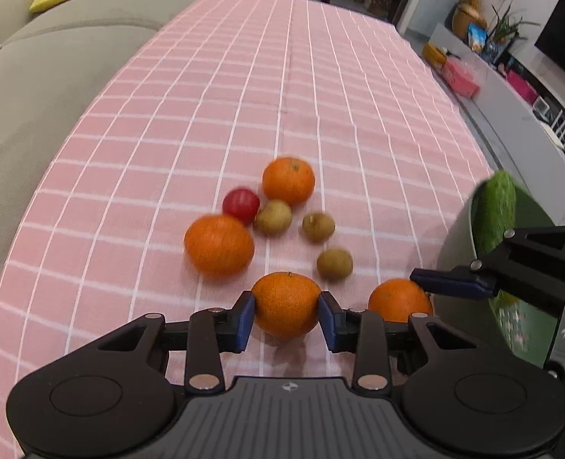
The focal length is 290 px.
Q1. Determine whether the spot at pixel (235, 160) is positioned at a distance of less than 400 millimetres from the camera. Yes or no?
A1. yes

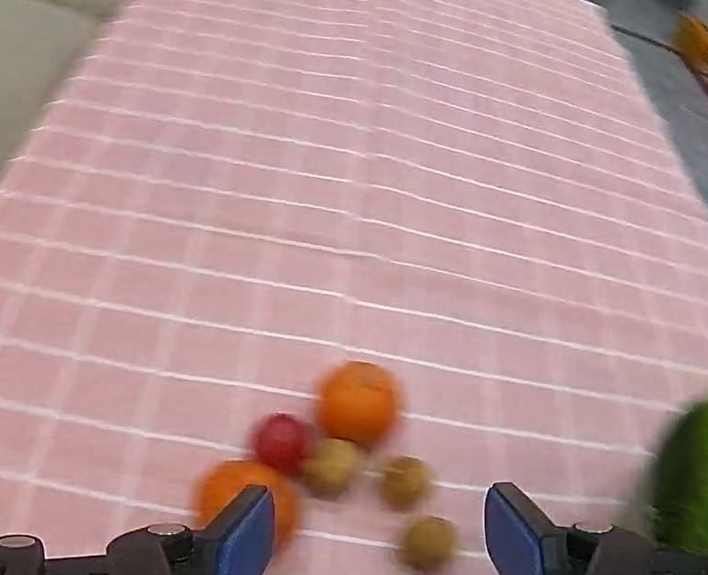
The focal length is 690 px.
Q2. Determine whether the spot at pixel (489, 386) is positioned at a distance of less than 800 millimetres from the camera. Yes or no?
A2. yes

